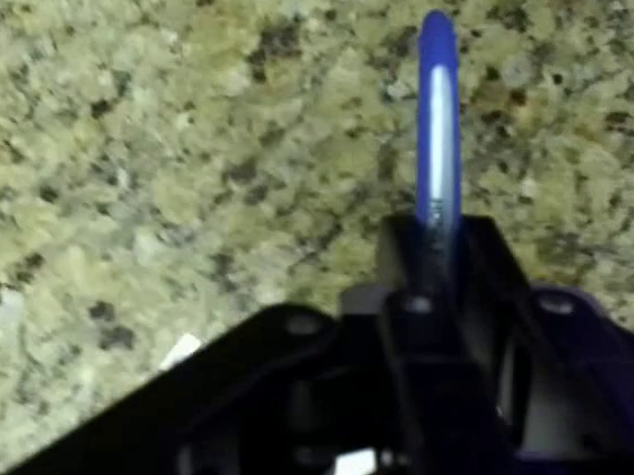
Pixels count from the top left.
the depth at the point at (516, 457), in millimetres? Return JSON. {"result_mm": 92}
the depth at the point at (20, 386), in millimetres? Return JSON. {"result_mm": 300}
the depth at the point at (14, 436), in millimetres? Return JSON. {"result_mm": 301}
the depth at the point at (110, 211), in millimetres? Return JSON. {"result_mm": 297}
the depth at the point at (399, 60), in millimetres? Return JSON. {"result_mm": 290}
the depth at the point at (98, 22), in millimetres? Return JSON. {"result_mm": 296}
